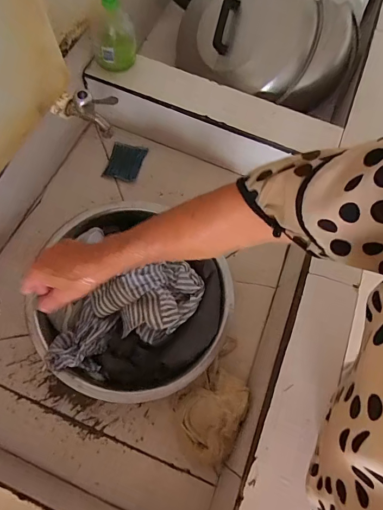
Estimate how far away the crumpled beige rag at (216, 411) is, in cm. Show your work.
Edge pixels: (235, 340), (188, 454)
Physical size ≈ 20.5 cm
Size in pixels = √((235 − 188)² + (454 − 340)²) = 123 px
Focal length ≈ 360 px
Distance = focal length × physical size ÷ size in pixels = 360 × 20.5 ÷ 123 = 60.0 cm
